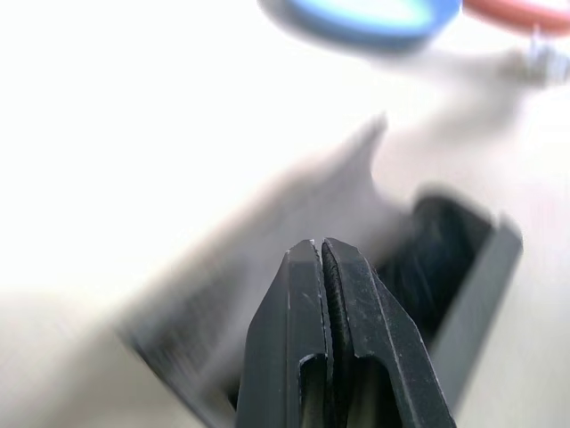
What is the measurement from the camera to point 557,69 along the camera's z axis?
33.9 cm

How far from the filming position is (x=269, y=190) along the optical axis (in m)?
0.207

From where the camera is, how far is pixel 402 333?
6.3 cm

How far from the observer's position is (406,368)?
57 mm

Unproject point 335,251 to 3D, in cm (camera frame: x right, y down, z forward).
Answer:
(1.1, 0.8, 8.0)

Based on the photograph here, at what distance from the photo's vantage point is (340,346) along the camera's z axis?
0.198 ft

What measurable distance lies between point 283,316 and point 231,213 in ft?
0.443

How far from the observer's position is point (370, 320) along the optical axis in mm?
63

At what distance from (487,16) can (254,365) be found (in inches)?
18.59

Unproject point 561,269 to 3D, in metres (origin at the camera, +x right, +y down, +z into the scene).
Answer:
(0.158, 0.031, 0.198)

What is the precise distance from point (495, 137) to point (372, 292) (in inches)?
10.12

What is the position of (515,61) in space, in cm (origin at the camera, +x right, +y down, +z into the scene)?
(22.9, -15.5, 34.4)

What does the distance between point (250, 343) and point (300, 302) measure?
0.012 m

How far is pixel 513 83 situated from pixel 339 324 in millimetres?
356

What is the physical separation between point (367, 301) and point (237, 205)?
140 millimetres

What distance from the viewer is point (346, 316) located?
0.064 meters

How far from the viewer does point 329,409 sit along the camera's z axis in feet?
0.204

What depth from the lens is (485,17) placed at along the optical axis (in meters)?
0.387
